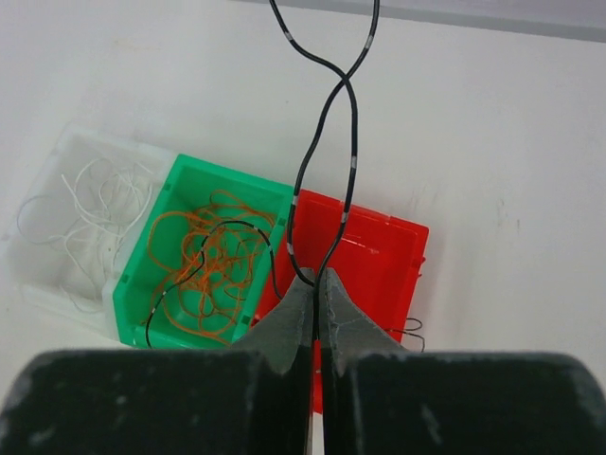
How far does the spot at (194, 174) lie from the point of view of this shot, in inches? Its depth is about 15.3 inches.
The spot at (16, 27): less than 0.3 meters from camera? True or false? False.
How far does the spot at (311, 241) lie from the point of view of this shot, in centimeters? Around 40.2 centimeters.
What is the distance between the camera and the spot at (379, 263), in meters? It's roughly 0.409 meters from the lens.
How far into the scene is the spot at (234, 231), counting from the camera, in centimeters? Depth: 42.5 centimeters.
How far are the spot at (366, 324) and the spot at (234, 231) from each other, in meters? Just about 0.344 meters.
